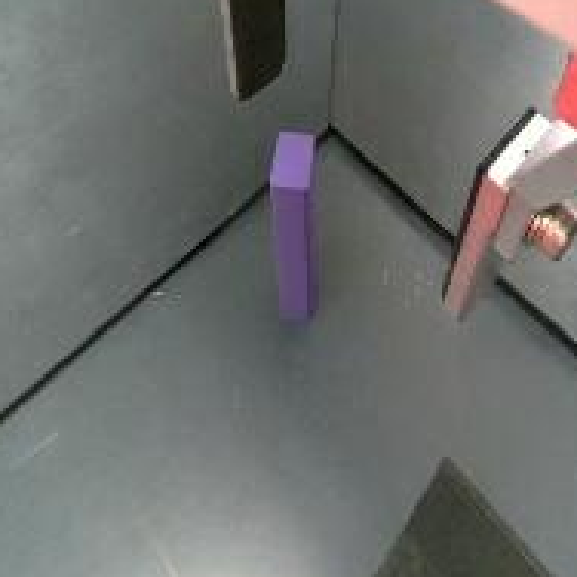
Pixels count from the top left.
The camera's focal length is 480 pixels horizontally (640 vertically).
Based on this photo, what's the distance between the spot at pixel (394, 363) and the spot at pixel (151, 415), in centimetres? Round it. 16 centimetres.
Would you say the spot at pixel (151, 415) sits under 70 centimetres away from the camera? Yes.
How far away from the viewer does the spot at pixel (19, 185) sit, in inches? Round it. 12 inches.
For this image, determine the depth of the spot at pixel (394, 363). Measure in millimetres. 317 millimetres.
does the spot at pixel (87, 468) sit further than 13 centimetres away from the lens Yes.
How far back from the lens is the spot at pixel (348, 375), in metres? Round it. 0.32 metres.
